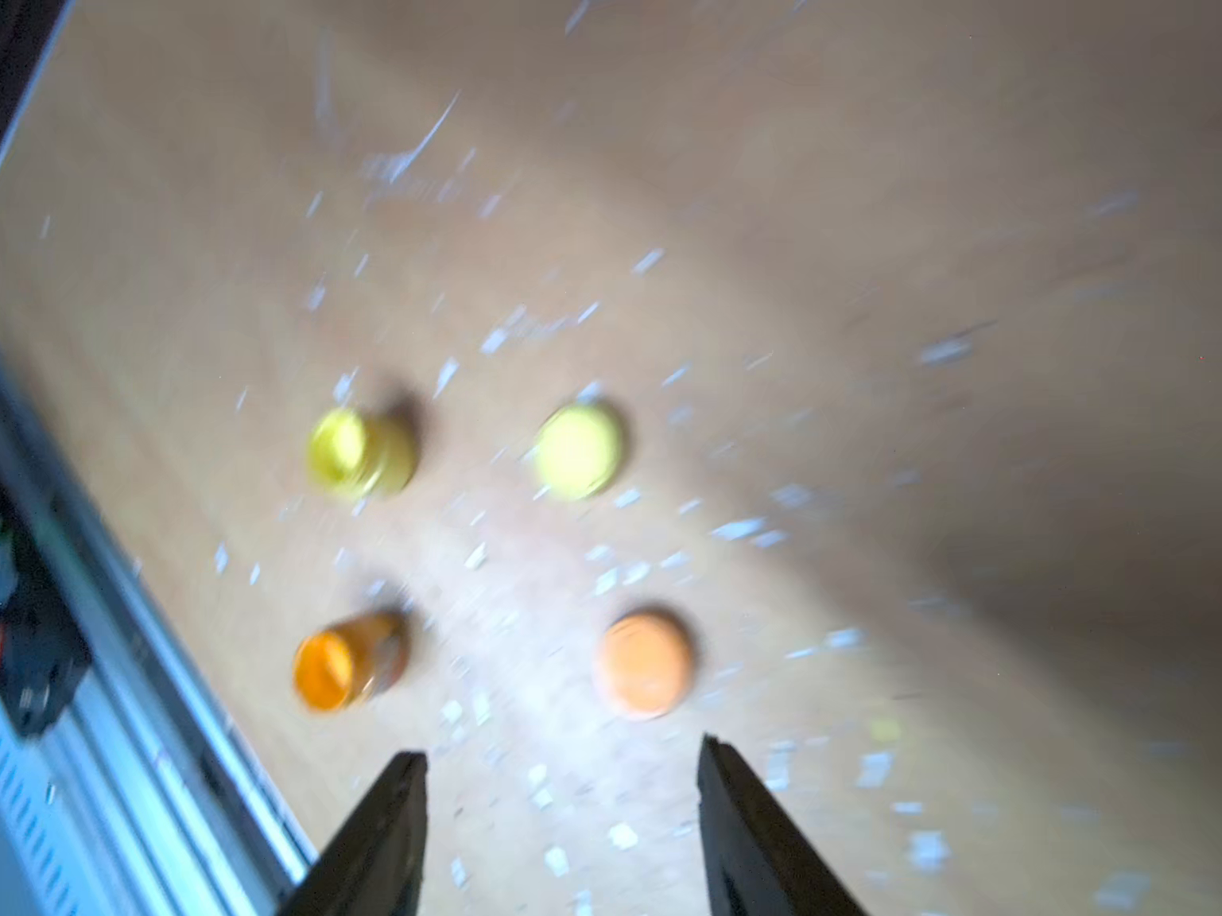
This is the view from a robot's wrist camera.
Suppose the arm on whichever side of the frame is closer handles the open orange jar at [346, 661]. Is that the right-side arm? no
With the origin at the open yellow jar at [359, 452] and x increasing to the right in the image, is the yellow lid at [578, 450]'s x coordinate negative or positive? positive
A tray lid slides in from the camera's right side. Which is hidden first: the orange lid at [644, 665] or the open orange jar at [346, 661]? the orange lid
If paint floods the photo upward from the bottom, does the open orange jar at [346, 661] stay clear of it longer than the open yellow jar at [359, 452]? no
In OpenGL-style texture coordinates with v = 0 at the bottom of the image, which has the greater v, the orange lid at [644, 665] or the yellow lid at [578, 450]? the yellow lid
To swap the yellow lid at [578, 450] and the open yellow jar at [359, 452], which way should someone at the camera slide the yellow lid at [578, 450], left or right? left
